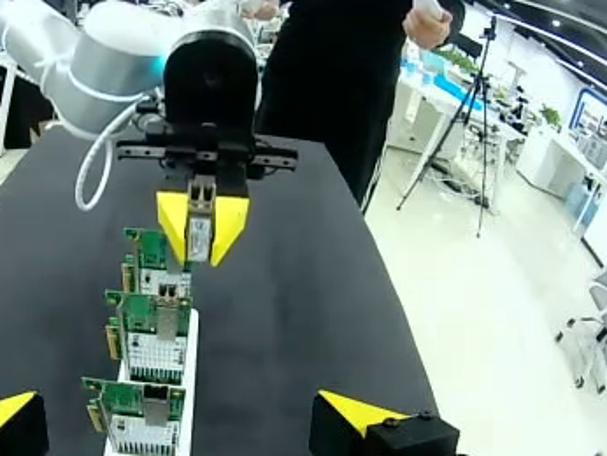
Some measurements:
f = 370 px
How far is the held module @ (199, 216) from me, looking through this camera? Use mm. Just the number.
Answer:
197
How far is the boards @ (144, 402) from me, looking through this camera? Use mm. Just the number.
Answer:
190
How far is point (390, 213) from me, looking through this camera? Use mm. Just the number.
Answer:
2380
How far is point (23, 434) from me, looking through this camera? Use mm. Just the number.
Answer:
65
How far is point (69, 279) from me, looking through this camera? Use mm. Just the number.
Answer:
400
